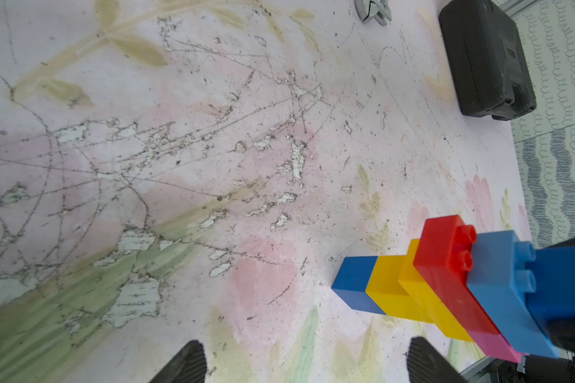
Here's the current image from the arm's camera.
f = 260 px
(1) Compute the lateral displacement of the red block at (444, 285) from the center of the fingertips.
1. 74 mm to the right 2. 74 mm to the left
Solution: 1
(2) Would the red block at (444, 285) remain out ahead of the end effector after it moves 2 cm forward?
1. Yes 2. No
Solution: 1
